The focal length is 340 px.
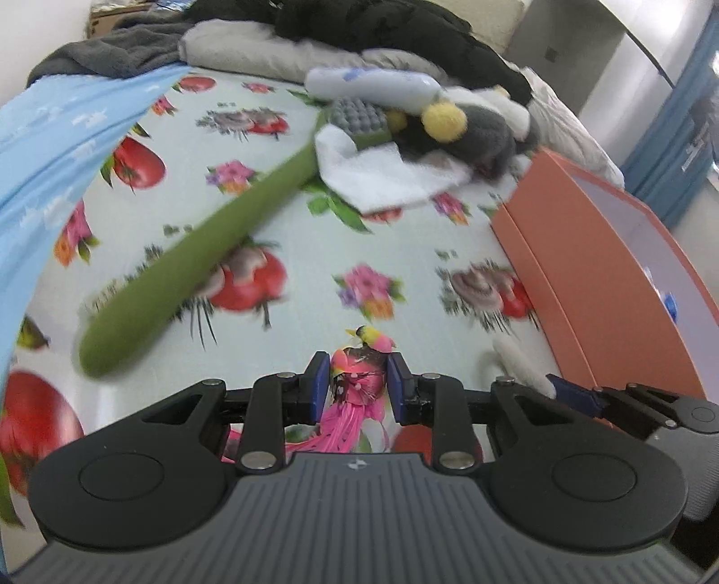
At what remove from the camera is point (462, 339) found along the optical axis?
26.5 cm

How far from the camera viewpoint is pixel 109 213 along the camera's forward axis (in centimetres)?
21.3

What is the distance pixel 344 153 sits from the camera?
14.22 inches

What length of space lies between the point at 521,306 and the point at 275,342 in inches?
9.55

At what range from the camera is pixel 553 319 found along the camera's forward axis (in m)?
0.287

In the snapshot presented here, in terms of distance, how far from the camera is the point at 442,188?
38.2cm

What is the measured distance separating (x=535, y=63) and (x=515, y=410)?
2.461m

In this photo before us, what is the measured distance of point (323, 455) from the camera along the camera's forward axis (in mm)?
62

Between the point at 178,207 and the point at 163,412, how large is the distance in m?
0.243

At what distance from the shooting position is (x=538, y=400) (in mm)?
83

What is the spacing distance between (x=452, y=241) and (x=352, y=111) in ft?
0.682

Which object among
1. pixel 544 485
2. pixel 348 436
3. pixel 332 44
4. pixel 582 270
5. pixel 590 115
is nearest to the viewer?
pixel 544 485

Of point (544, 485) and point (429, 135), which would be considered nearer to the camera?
point (544, 485)

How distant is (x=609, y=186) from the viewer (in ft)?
1.194

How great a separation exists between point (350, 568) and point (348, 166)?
366mm

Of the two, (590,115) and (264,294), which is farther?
(590,115)

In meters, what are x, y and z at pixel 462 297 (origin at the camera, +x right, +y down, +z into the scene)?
(0.094, 0.013, 0.298)

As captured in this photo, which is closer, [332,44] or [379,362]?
[379,362]

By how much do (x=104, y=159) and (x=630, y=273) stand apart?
510 mm

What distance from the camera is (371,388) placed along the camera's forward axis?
0.145 meters

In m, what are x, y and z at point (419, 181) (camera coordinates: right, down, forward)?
(0.071, -0.119, 0.379)

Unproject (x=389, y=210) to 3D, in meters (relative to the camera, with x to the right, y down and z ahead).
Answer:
(0.032, -0.076, 0.349)

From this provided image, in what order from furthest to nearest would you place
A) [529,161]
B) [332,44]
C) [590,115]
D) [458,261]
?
[590,115], [529,161], [332,44], [458,261]
